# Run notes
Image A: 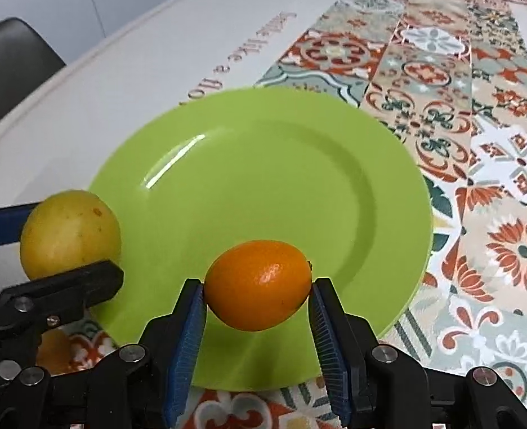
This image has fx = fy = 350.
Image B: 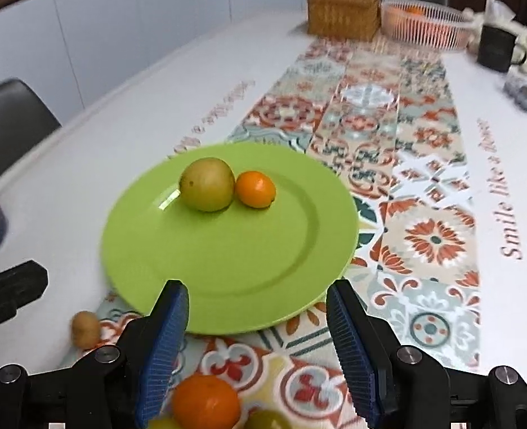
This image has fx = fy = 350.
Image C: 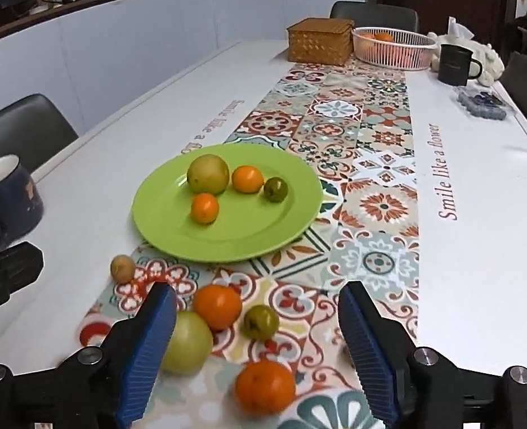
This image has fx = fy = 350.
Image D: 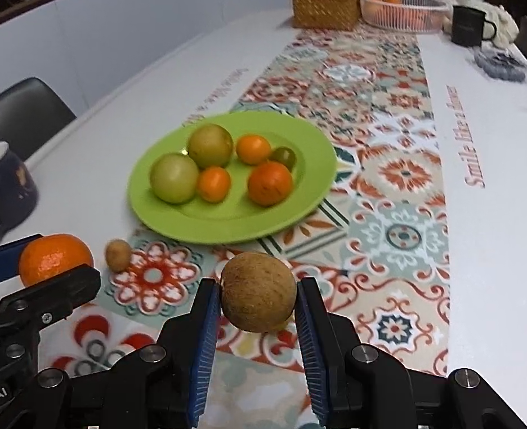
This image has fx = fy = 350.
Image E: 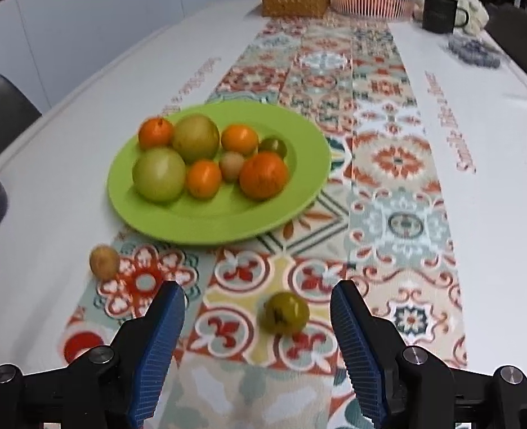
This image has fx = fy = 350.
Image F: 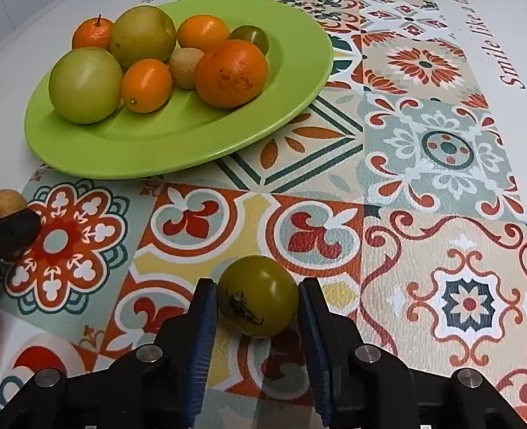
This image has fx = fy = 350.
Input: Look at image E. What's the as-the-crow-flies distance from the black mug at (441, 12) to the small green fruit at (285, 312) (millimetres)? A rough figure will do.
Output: 801 mm
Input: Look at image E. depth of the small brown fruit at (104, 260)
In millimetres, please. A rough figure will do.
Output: 248 mm
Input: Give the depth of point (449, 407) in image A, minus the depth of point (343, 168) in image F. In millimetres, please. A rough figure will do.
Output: -105 mm
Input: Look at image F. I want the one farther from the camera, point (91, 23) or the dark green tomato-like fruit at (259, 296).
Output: point (91, 23)
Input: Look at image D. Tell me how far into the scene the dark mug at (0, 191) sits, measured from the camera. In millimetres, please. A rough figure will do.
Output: 318 mm
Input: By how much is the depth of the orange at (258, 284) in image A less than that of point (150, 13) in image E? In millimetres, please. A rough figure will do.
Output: 1351 mm
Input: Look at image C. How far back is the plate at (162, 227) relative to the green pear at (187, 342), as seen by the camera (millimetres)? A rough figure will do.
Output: 136 mm
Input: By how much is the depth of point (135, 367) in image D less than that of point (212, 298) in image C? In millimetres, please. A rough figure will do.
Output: 195 mm
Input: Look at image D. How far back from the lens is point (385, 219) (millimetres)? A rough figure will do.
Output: 306 mm
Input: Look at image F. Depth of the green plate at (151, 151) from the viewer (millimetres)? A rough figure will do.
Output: 166 mm
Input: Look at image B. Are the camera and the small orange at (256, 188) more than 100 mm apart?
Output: yep
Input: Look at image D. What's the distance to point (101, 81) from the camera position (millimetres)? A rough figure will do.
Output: 1149 mm
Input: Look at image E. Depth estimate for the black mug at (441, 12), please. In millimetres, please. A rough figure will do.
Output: 643 mm
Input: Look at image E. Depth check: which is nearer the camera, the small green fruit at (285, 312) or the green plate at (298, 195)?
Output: the small green fruit
